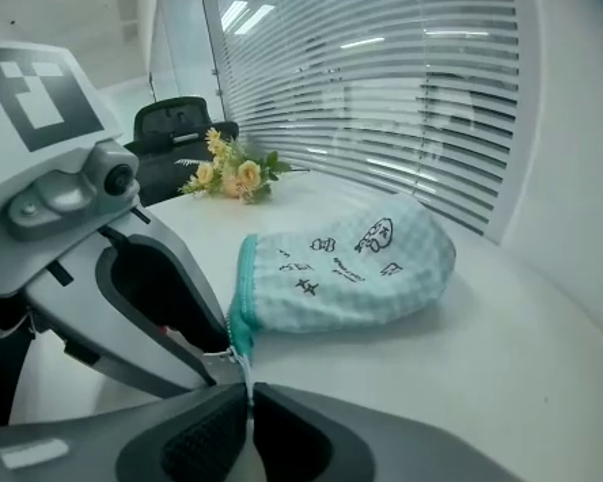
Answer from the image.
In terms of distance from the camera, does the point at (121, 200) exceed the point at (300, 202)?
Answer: no
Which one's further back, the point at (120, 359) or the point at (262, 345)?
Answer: That would be the point at (262, 345).
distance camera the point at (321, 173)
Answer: Approximately 24.5 inches.
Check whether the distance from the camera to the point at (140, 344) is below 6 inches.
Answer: yes
